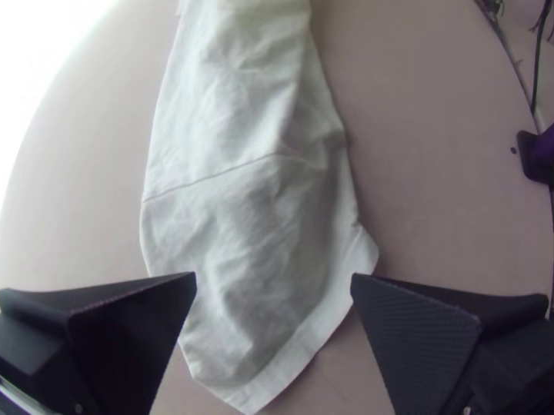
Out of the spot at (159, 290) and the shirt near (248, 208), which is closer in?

the spot at (159, 290)

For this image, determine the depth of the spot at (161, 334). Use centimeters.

~7.6 cm

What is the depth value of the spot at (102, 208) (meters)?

~0.212 m

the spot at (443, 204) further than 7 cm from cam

yep

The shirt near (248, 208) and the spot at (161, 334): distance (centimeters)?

~8.4 cm

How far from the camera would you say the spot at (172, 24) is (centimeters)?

~27.7 cm

